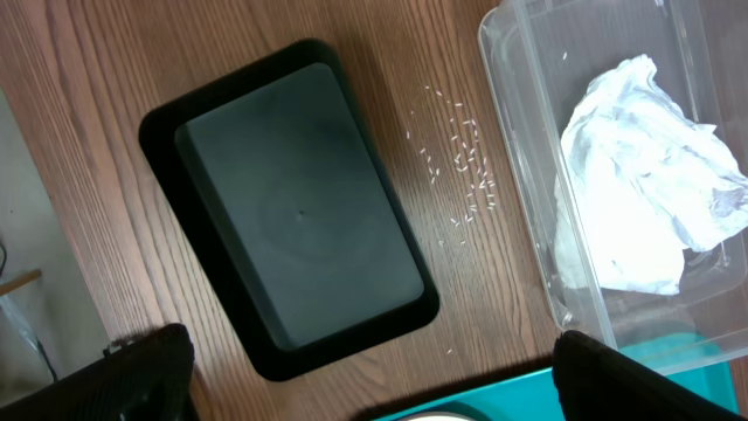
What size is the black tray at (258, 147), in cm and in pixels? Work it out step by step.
Physical size ~ 28.6 cm
Opposite edges: (228, 76), (351, 354)
Size in the image = sqrt((351 - 228)**2 + (354 - 76)**2) = 304 px
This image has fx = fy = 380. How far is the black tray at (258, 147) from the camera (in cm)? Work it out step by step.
Depth = focal length * physical size / size in the image = 380 * 28.6 / 304 = 35.8 cm
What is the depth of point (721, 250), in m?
0.36
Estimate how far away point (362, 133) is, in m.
0.36
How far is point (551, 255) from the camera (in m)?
0.37
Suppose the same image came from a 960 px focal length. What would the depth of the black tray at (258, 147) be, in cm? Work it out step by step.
Depth = focal length * physical size / size in the image = 960 * 28.6 / 304 = 90.3 cm
